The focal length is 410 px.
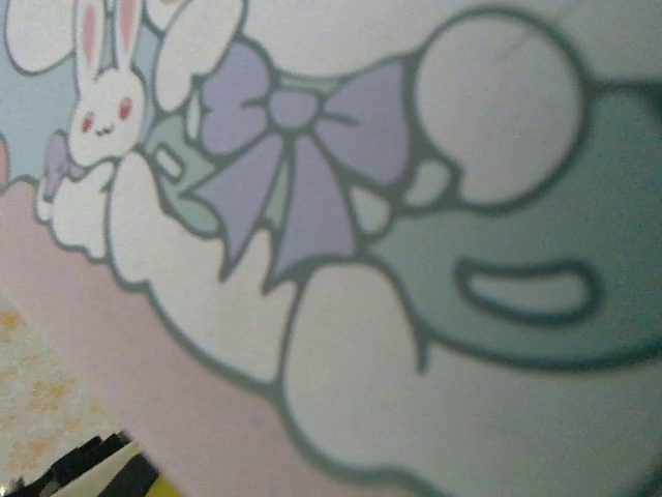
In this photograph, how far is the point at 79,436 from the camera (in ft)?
2.179

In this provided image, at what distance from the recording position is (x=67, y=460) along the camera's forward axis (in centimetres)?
23.5

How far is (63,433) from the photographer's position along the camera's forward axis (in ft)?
2.119

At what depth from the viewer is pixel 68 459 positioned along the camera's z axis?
236mm
